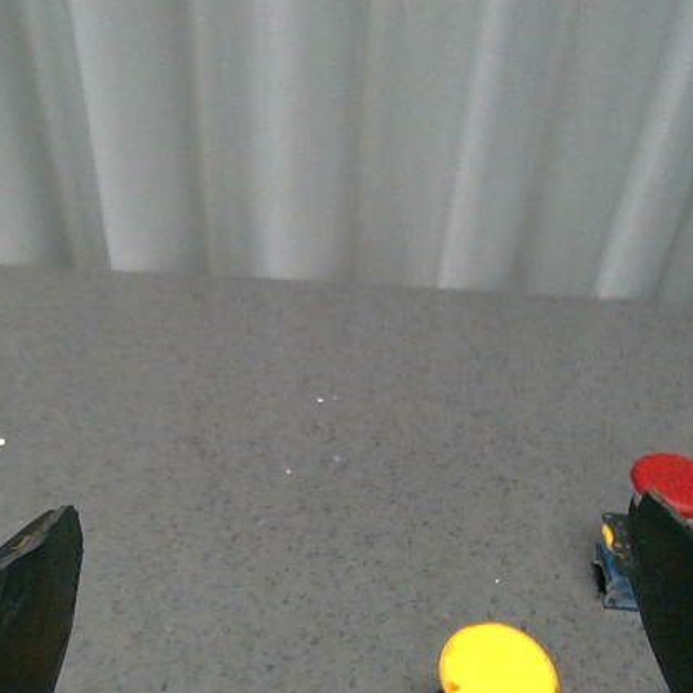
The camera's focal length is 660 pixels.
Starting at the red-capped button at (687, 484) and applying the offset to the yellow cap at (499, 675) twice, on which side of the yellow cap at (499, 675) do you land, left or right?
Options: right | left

left

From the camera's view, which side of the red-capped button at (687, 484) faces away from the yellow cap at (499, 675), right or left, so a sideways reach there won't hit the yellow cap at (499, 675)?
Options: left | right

right

